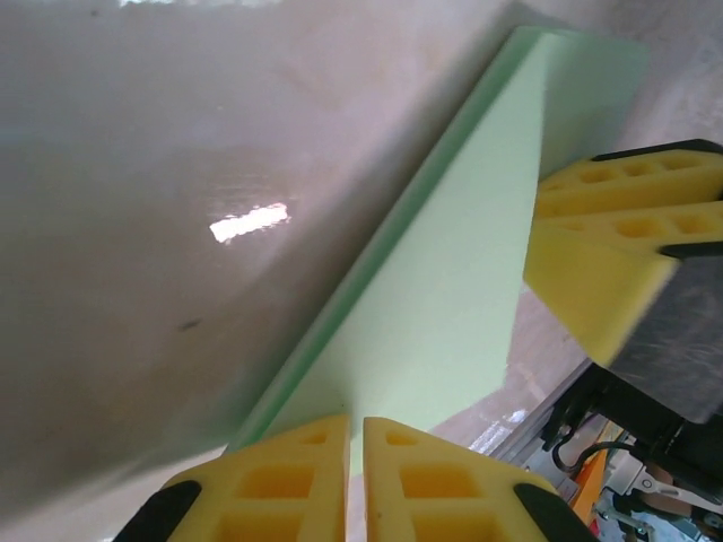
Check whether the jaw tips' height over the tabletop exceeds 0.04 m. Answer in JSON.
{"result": false}
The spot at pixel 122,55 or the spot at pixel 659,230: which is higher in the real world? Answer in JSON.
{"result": "spot at pixel 659,230"}
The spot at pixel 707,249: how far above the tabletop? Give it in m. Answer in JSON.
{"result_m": 0.055}
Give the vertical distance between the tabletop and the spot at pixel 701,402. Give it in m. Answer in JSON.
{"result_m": 0.070}
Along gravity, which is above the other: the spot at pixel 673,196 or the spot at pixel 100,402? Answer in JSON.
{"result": "spot at pixel 673,196"}
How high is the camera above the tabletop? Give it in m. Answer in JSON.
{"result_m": 0.064}
